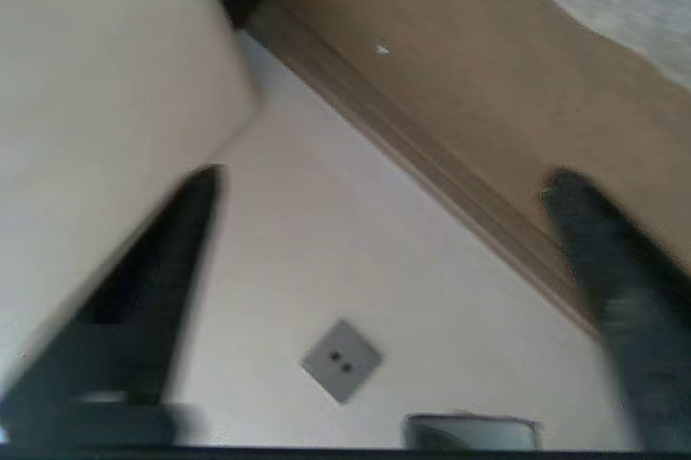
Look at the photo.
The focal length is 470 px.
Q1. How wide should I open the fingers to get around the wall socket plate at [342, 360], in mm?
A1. The estimated width of the wall socket plate at [342, 360] is 86 mm.

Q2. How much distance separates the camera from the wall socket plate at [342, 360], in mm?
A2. Relative to the camera, the wall socket plate at [342, 360] sits at a depth of 678 mm.

